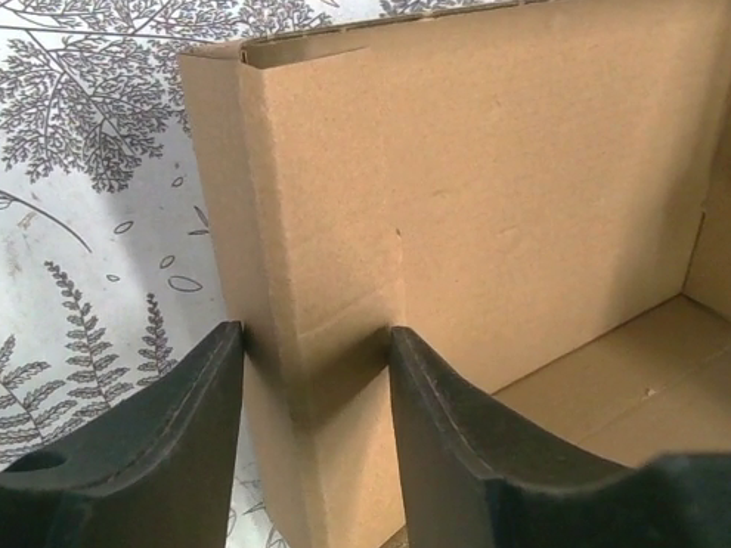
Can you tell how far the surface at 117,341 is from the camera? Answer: 171 millimeters
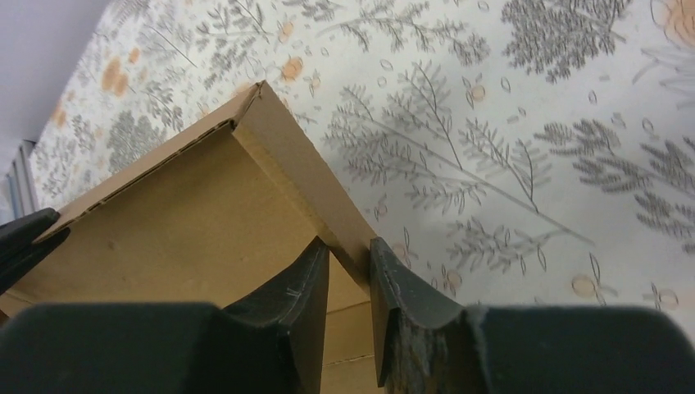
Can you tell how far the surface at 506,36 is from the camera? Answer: 188 millimeters
